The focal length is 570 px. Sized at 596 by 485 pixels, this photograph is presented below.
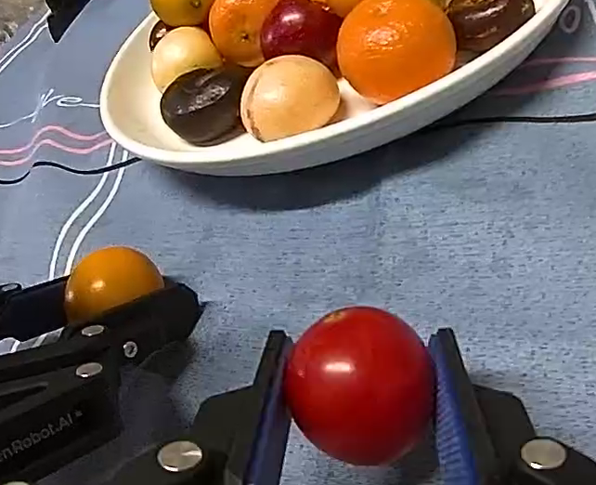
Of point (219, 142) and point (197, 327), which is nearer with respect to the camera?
point (197, 327)

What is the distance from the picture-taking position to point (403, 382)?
0.330 feet

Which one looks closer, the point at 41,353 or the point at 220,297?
the point at 41,353

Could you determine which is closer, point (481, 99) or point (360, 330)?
point (360, 330)

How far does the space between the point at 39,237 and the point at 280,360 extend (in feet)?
0.74

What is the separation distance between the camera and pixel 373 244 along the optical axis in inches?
7.30

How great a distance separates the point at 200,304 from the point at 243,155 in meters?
0.06

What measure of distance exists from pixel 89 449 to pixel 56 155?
0.25 metres

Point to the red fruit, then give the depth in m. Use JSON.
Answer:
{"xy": [361, 384], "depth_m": 0.099}

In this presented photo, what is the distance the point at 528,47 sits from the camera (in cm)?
18.1

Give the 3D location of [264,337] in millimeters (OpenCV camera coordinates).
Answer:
(-11, 31, 184)

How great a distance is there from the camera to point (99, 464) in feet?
0.58

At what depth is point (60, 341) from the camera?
0.15m

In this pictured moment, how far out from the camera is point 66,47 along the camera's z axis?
493 mm

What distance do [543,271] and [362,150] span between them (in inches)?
3.05

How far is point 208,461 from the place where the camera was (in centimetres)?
8.0

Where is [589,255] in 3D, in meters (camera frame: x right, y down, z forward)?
(0.082, 0.004, 0.146)

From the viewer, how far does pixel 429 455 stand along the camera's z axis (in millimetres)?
133
